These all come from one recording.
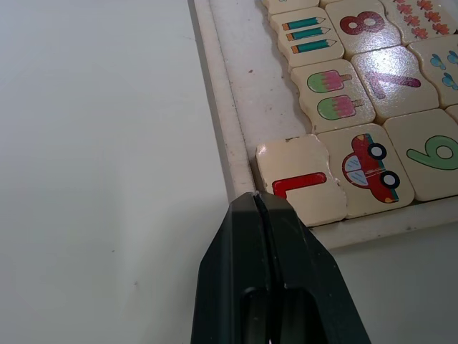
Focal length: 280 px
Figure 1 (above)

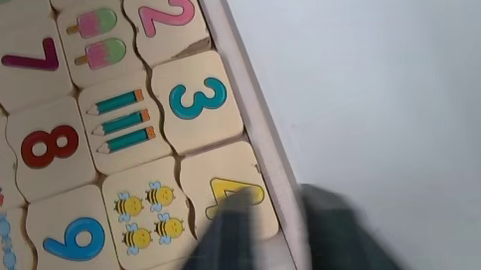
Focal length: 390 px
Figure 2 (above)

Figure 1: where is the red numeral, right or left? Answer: right
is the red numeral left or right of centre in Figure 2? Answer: left
